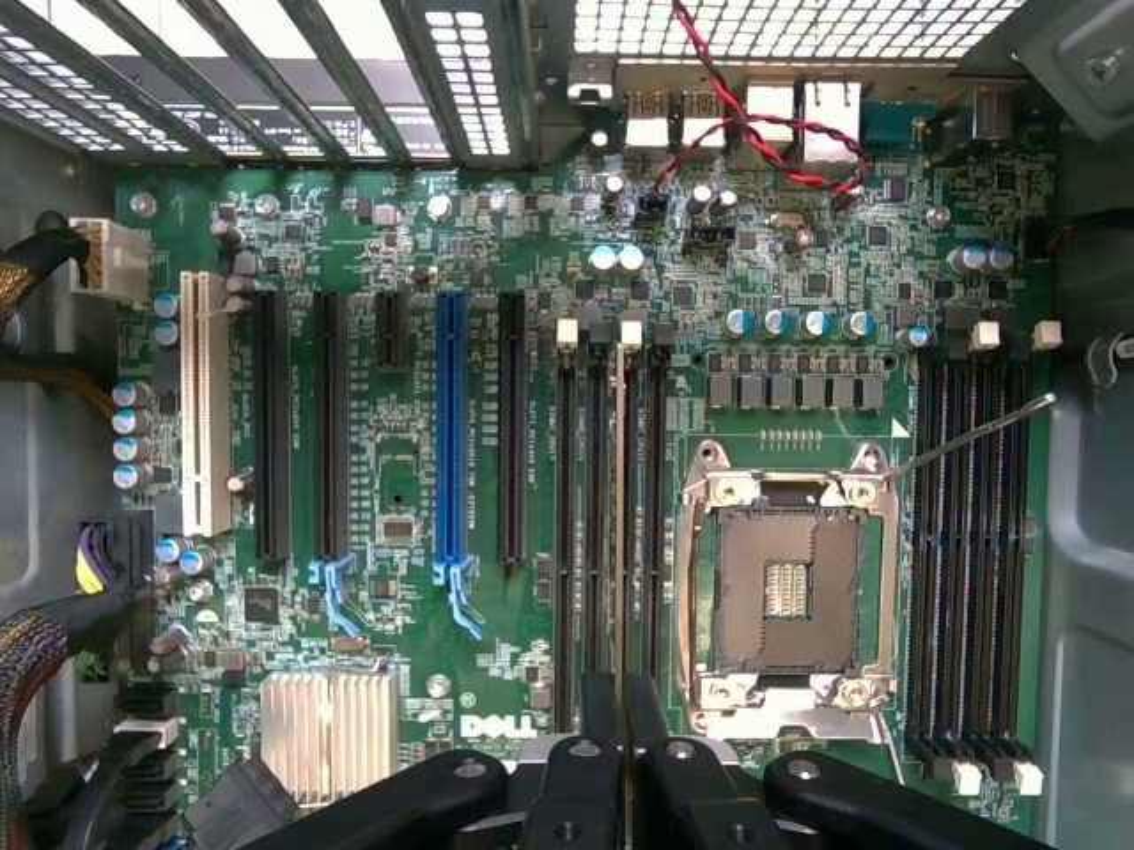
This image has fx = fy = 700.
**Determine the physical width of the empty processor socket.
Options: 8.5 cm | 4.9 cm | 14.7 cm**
4.9 cm

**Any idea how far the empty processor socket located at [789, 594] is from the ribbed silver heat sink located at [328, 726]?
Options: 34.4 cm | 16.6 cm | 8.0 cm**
16.6 cm

